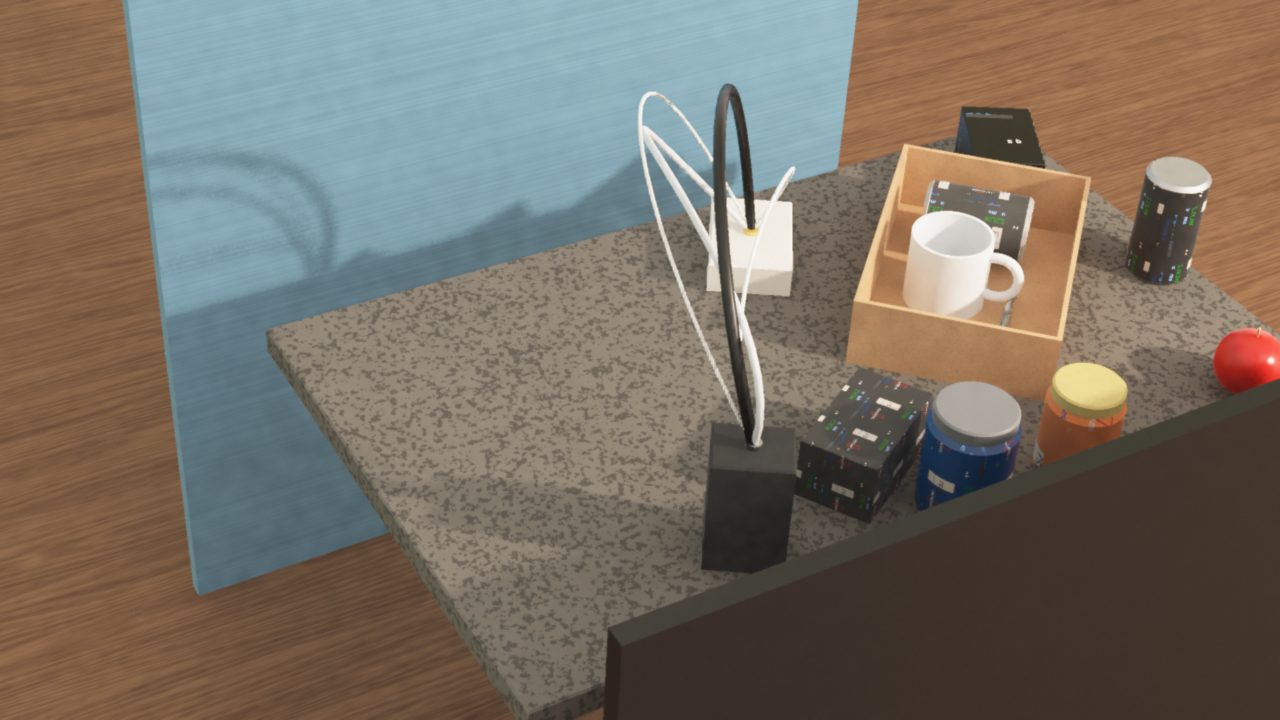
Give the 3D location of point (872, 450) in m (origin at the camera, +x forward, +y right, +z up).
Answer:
(1.821, 0.206, -0.080)

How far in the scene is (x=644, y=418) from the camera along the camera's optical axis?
76.49 inches

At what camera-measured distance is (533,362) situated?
6.571 ft

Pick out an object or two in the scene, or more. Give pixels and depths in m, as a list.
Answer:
- jar [967, 442]: 1.773 m
- box [863, 445]: 1.825 m

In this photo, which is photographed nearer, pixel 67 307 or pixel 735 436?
pixel 735 436

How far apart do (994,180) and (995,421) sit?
0.49 meters

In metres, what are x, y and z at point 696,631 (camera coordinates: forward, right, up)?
(1.435, 0.039, -0.189)

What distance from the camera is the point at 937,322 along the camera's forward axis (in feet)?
6.46

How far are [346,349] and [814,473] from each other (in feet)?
1.59

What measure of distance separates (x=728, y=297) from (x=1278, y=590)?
57.9cm

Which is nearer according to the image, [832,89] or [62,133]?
[832,89]

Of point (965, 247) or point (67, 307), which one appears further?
point (67, 307)

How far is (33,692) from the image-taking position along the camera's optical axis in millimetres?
2489

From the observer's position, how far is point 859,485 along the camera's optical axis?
1.82 m

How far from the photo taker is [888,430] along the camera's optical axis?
184.4 centimetres

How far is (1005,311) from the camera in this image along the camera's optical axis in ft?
6.86

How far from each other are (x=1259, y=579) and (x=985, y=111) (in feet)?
2.27

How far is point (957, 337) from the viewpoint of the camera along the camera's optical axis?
77.69 inches
